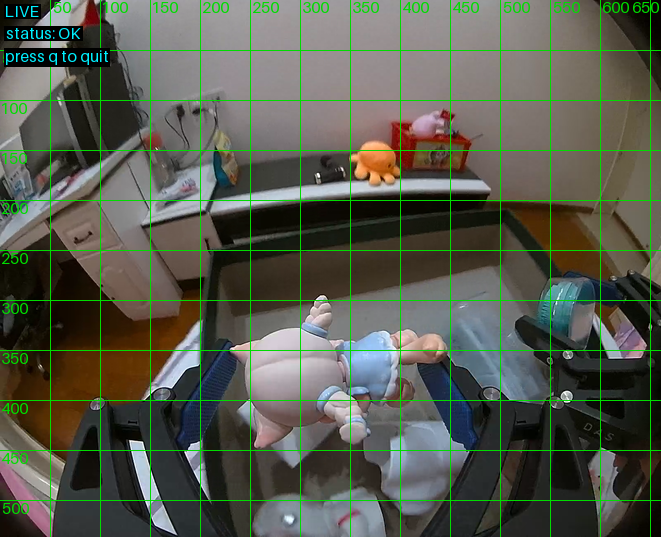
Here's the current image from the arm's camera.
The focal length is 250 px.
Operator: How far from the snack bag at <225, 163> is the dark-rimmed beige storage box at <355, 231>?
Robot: 90.4 cm
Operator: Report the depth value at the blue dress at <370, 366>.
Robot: 9.1 cm
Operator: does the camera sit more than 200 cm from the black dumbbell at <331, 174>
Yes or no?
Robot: No
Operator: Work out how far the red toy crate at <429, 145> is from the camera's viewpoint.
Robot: 90.9 cm
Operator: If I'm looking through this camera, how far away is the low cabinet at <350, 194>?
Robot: 86.8 cm
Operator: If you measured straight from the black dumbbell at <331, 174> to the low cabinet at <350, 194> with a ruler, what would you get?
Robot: 11.7 cm
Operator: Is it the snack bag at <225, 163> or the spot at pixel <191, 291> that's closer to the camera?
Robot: The snack bag at <225, 163>
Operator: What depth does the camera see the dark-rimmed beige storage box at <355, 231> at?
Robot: 19.2 cm
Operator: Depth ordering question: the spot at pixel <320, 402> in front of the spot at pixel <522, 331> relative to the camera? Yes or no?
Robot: Yes
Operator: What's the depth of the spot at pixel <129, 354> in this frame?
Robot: 88.8 cm
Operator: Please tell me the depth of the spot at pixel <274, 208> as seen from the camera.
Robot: 86.5 cm
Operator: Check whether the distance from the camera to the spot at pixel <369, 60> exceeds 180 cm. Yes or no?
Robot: No
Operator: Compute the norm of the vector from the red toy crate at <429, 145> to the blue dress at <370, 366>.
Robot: 108.2 cm
